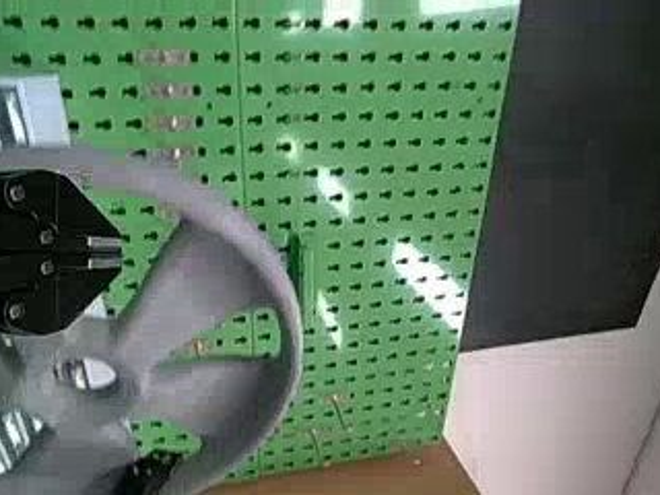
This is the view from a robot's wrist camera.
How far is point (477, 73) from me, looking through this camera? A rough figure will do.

830 mm

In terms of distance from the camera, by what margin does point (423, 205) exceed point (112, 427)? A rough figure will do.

602 mm

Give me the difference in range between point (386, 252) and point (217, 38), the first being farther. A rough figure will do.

240 mm

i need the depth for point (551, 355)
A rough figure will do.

1326 mm

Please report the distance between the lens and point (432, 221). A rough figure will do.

932 mm

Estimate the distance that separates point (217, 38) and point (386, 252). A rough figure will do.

512 mm

